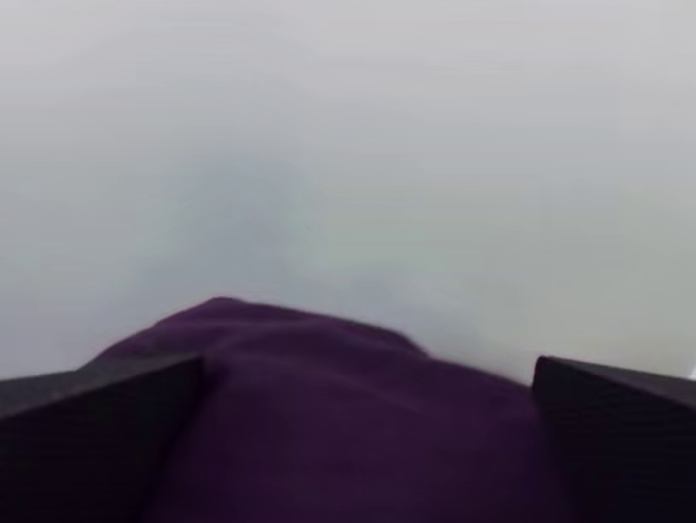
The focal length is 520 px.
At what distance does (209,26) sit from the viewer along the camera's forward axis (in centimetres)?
22.0

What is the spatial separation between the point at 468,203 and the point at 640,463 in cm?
24.8

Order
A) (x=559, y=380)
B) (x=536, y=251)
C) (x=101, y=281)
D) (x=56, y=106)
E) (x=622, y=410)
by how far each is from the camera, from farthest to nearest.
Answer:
(x=536, y=251) > (x=101, y=281) > (x=56, y=106) > (x=559, y=380) > (x=622, y=410)

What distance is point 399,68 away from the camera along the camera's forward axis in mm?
250

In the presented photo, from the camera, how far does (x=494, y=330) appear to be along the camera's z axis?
35.7 cm

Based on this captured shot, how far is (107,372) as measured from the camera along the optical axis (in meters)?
0.076

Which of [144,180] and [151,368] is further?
[144,180]

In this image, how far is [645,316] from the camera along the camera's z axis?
39.8cm

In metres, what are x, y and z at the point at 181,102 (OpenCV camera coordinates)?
(-0.082, -0.077, 0.237)

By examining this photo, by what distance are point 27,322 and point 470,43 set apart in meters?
0.308

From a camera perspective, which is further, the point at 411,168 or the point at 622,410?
the point at 411,168

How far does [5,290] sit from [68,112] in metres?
0.122

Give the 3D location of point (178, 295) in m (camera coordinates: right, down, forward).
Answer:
(-0.099, 0.020, 0.292)

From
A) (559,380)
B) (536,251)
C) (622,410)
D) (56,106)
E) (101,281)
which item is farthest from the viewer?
(536,251)

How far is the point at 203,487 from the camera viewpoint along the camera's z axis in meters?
0.085

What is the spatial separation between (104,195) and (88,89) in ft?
0.189

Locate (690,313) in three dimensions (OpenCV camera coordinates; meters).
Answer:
(0.325, 0.054, 0.416)

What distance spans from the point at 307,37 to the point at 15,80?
0.151 m

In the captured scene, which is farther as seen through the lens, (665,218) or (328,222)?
(665,218)

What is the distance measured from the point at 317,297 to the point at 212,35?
0.162 meters

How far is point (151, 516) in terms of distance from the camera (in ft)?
0.261

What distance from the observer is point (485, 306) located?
0.346 metres

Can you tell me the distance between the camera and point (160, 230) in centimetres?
27.1
